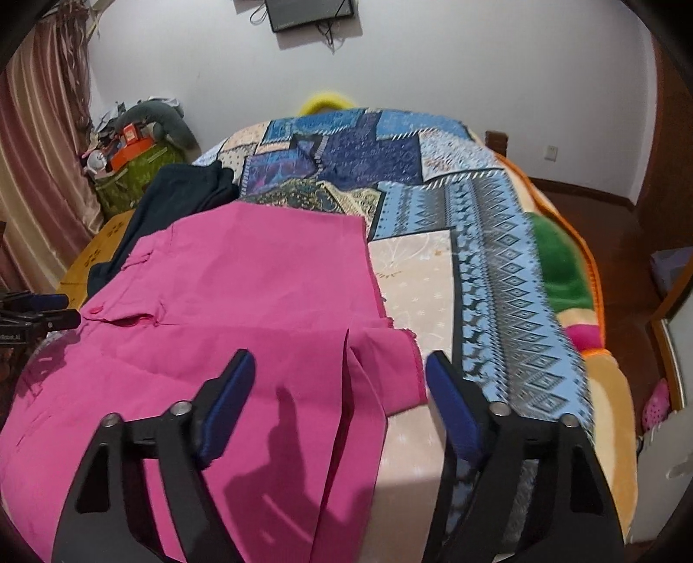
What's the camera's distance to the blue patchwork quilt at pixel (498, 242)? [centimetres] 22.5cm
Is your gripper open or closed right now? My gripper is open, with a wide gap between its two fingers.
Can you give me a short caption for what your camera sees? Clothes are laid out on a bed with a patchwork cover in a white-walled room.
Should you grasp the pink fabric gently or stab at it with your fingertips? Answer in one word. Gently
